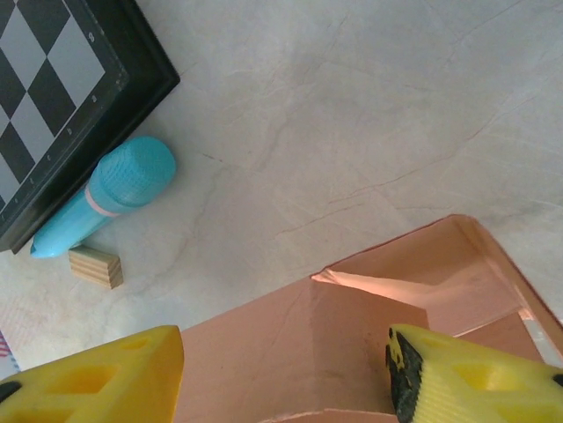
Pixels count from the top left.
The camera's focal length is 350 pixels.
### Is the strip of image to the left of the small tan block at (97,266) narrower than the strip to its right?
Yes

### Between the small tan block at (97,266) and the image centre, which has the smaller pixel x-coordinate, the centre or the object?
The object

